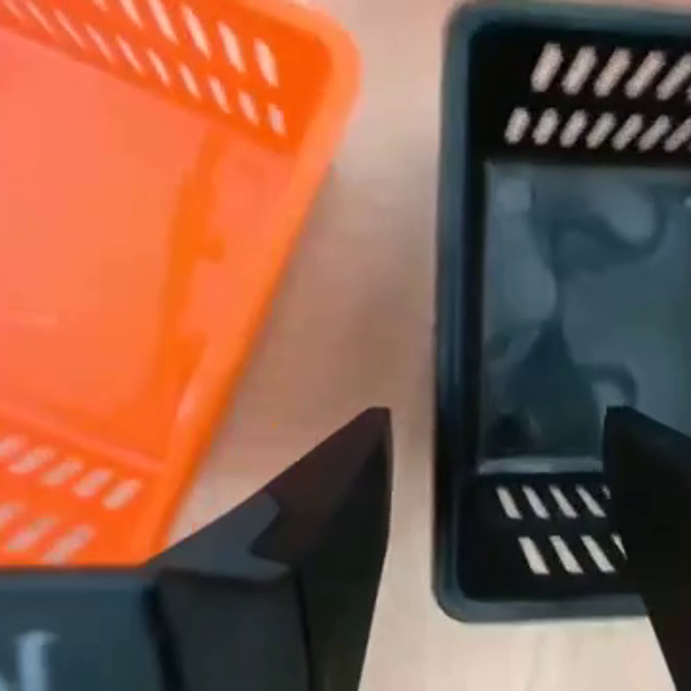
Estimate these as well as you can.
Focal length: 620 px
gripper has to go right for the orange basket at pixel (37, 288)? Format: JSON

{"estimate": false}

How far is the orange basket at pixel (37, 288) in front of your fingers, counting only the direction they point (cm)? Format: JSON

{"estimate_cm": 5.2}

